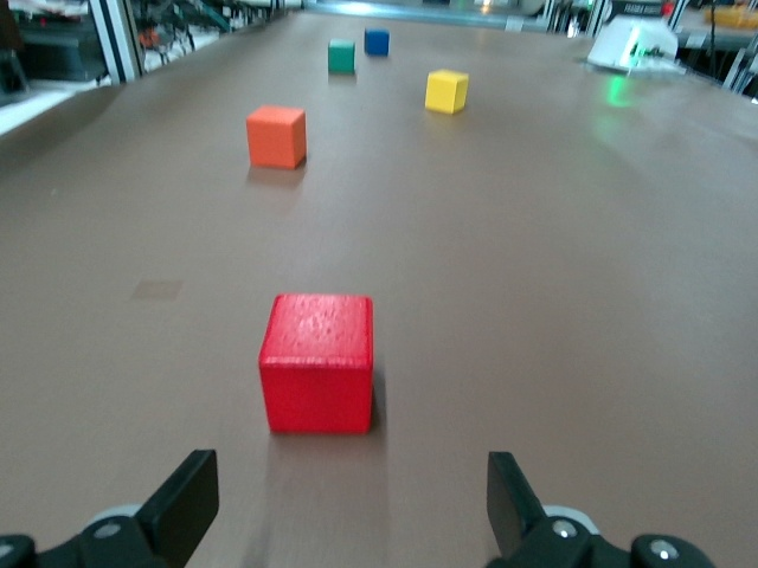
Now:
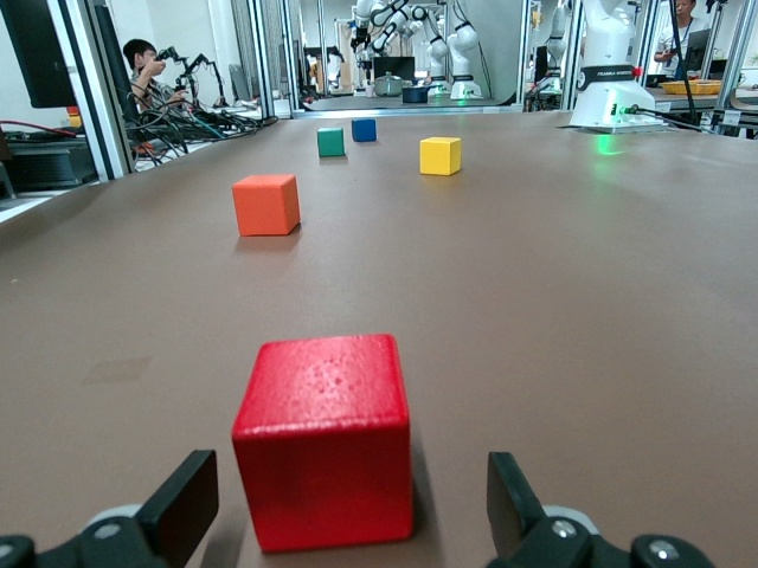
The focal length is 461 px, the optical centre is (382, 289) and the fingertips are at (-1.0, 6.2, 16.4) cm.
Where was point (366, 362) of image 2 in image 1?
[349, 318]
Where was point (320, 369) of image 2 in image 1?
[317, 320]
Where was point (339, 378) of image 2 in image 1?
[329, 328]
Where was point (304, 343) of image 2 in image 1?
[307, 297]
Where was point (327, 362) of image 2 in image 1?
[322, 315]
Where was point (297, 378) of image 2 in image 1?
[301, 325]
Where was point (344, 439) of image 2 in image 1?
[330, 371]
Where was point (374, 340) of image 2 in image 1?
[357, 301]
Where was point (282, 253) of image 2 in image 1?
[289, 189]
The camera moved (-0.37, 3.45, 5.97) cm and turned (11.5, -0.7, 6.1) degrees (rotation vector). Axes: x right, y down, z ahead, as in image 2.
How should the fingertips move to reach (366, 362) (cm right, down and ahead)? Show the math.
In image 1: (349, 318)
Lens distortion: small
Corrected for the turn = (349, 318) rotated by (-11.5, 0.7, -6.1) degrees = (362, 416)
Parallax in y = 416 - 362 = 54 px
Pixels from centre = 416 - 289 = 127 px
Depth = (focal length * move down - pixels from centre * move ahead) / parallax = (461 * 3.45 - 127 * 5.97) / 54 = (1590.45 - 758.19) / 54 = 832.26 / 54 = 15.4 cm
Right of the camera = (x - centre x) * depth / focal length = (366 - 382) * 15.4 / 461 = -0.5 cm
Down from the camera = (y - centre y) * depth / focal length = (362 - 289) * 15.4 / 461 = 2.4 cm
From the fingertips = (right, down, depth) - fingertips = (-0.5, 2.4, 15.4) - (-1.0, 6.2, 16.4) = (0.5, -3.8, -1.0) cm
Is that point where the fingertips would close? no
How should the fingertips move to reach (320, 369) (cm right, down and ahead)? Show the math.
In image 1: (317, 320)
Lens distortion: small
Corrected for the turn = (317, 320) rotated by (-11.5, 0.7, -6.1) degrees = (329, 422)
Parallax in y = 422 - 369 = 53 px
Pixels from centre = 422 - 289 = 133 px
Depth = (focal length * move down - pixels from centre * move ahead) / parallax = (461 * 3.45 - 133 * 5.97) / 53 = (1590.45 - 794.01) / 53 = 796.44 / 53 = 15.0 cm
Right of the camera = (x - centre x) * depth / focal length = (320 - 382) * 15.0 / 461 = -2.0 cm
Down from the camera = (y - centre y) * depth / focal length = (369 - 289) * 15.0 / 461 = 2.6 cm
From the fingertips = (right, down, depth) - fingertips = (-2.0, 2.6, 15.0) - (-1.0, 6.2, 16.4) = (-1.0, -3.6, -1.4) cm
Is that point where the fingertips would close? no
